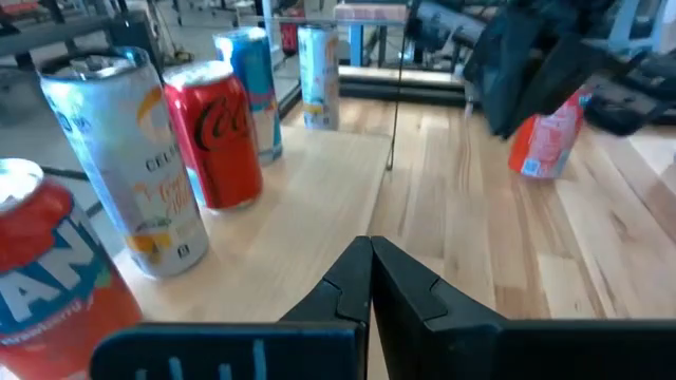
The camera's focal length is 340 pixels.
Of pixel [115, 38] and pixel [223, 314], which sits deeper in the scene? Between pixel [115, 38] and pixel [223, 314], the one lying at greater depth is pixel [115, 38].
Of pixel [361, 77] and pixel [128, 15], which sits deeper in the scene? Between pixel [361, 77] and pixel [128, 15], the one lying at greater depth is pixel [128, 15].
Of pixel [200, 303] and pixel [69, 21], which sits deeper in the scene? Between pixel [200, 303] and pixel [69, 21], the one lying at greater depth is pixel [69, 21].
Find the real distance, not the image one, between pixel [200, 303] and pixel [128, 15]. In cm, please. The real-world distance between pixel [200, 303] and pixel [128, 15] is approximately 386.4 cm.
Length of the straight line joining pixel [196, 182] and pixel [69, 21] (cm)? As the crow flies, pixel [196, 182] to pixel [69, 21] is 392.6 cm.
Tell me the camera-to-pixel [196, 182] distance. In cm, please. The distance from the camera to pixel [196, 182] is 29.9 cm.
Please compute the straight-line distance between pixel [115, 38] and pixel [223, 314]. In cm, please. From pixel [115, 38] to pixel [223, 314] it is 378.9 cm.
